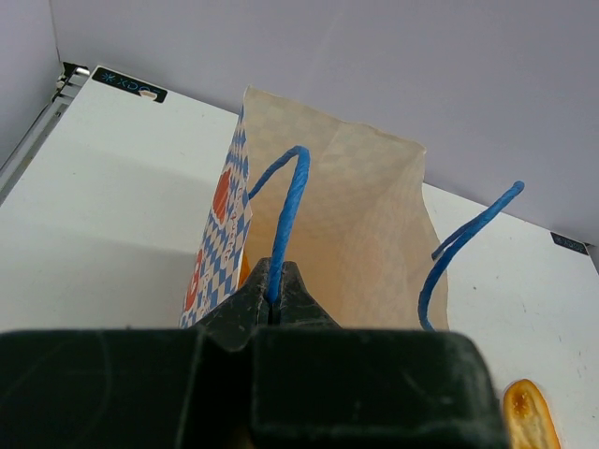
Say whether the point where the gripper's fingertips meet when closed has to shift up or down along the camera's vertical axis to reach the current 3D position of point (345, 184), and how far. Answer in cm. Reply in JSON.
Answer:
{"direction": "up", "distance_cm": 5.9}

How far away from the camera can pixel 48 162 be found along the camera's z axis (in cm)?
47.6

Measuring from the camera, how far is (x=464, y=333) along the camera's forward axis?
23.10 inches

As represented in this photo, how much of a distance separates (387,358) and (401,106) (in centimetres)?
65.2

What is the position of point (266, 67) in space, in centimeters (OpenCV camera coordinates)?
(-4.2, -25.7, 58.6)

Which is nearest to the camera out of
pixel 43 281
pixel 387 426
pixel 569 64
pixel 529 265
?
pixel 387 426

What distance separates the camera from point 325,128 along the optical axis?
1.017 feet

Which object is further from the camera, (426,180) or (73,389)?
(426,180)

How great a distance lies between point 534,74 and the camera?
0.555 metres

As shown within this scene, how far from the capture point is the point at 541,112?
60.6 centimetres

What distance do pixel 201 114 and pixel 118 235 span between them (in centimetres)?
26.7

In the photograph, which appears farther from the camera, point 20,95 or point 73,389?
point 20,95

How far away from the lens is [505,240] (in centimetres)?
76.0

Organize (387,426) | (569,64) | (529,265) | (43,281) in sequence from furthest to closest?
1. (529,265)
2. (569,64)
3. (43,281)
4. (387,426)

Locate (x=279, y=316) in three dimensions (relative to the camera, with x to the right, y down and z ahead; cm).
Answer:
(-0.3, 2.2, 9.1)

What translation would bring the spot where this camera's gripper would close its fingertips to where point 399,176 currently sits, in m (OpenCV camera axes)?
(0.100, -0.063, 0.178)

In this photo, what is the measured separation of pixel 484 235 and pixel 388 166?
523 millimetres

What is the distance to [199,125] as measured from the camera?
605mm

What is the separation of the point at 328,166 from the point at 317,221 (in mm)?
80

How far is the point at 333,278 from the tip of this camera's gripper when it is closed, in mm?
268

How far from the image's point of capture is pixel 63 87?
0.583 m

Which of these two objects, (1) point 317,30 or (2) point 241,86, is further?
(2) point 241,86

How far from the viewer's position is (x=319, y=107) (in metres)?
0.640

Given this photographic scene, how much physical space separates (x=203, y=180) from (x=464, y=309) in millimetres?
476

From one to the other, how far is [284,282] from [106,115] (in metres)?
0.546

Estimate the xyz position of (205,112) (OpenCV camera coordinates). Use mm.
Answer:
(-149, -197, 626)

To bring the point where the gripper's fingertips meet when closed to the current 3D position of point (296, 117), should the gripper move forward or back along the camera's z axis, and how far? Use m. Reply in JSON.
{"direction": "forward", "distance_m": 0.146}
